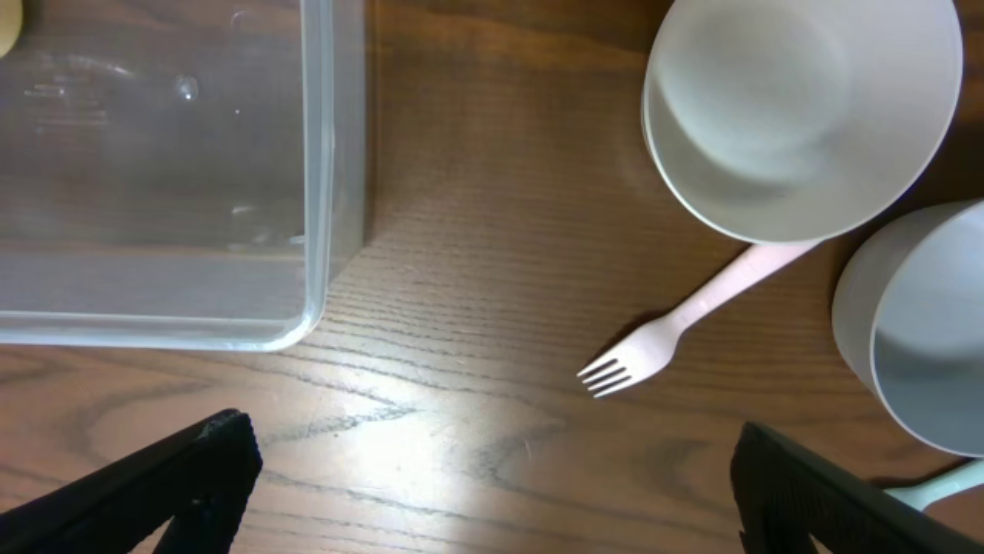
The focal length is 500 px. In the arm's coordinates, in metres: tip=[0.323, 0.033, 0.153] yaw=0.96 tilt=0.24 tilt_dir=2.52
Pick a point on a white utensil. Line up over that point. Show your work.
White utensil: at (634, 360)
Where the gripper would land: (488, 283)
Offset right in the picture ≈ 0.076 m
Offset up in the picture ≈ -0.038 m
Picture right, in the arm's axes = (cos(yaw), sin(yaw)) = (cos(0.96), sin(0.96)) = (0.574, 0.819)
Picture up, in the arm's axes = (-sin(yaw), cos(yaw)) = (-0.819, 0.574)
Move = offset right × picture right + offset up × picture up = 0.076 × (0.574, 0.819) + (-0.038) × (-0.819, 0.574) = (0.075, 0.040) m
Target = tip + move = (0.323, 0.033) + (0.075, 0.040) = (0.398, 0.073) m
Length of the move = √(0.075² + 0.040²) = 0.085 m
Lined up before the move (within 0.02 m)? 0.085 ≥ 0.02, so no
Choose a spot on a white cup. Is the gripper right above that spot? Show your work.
White cup: at (930, 291)
Where the gripper would land: (488, 283)
Offset right in the picture ≈ 0.228 m
Offset up in the picture ≈ -0.001 m
Picture right, in the arm's axes = (cos(yaw), sin(yaw)) = (cos(0.96), sin(0.96)) = (0.574, 0.819)
Picture up, in the arm's axes = (-sin(yaw), cos(yaw)) = (-0.819, 0.574)
Move = offset right × picture right + offset up × picture up = 0.228 × (0.574, 0.819) + (-0.001) × (-0.819, 0.574) = (0.132, 0.186) m
Target = tip + move = (0.323, 0.033) + (0.132, 0.186) = (0.455, 0.219) m
Length of the move = √(0.132² + 0.186²) = 0.228 m
Lined up (within 0.02 m)? 0.228 ≥ 0.02, so no
